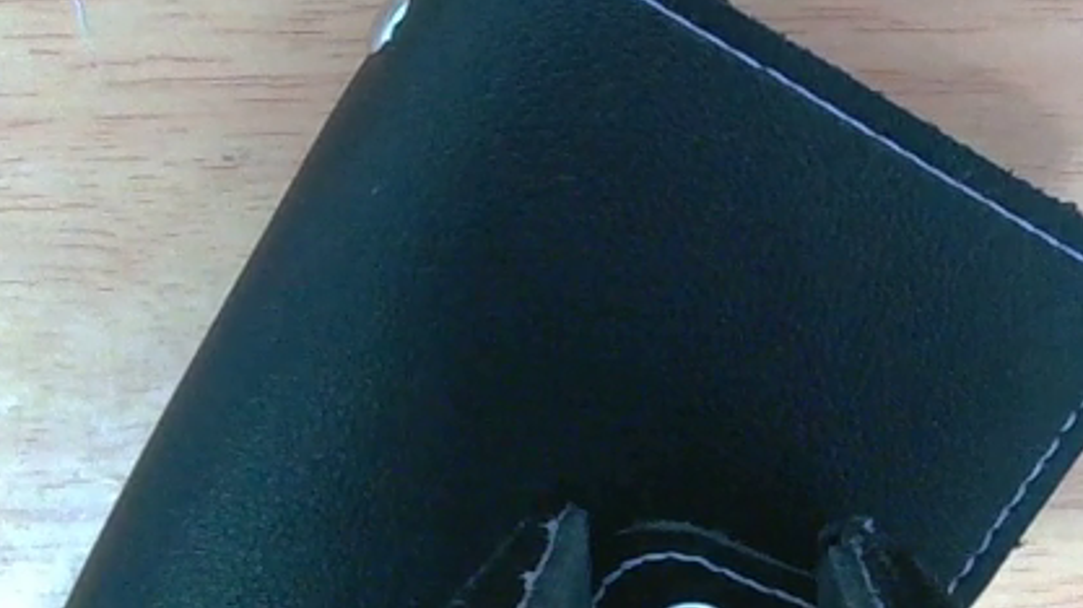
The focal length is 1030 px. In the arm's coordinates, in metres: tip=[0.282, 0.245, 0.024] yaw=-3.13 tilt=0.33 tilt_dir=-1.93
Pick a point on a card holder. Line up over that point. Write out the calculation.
Card holder: pixel (653, 271)
Spot straight below the gripper: (702, 569)
Gap right in the image ≈ -0.005 m
Gap up in the image ≈ 0.028 m
Image right, in the arm's axes = (cos(yaw), sin(yaw)) = (cos(-3.13), sin(-3.13)) = (-1.000, -0.012)
Image up, in the arm's axes = (-sin(yaw), cos(yaw)) = (0.012, -1.000)
Move = gap right · image right + gap up · image up = -0.005 · (-1.000, -0.012) + 0.028 · (0.012, -1.000) = (0.005, -0.028) m
Target = tip + move = (0.282, 0.245) + (0.005, -0.028) = (0.287, 0.217) m
Distance to move = √(0.005² + (-0.028)²) = 0.028 m
Lined up before moving (within 0.02 m)? 0.028 ≥ 0.02, so no
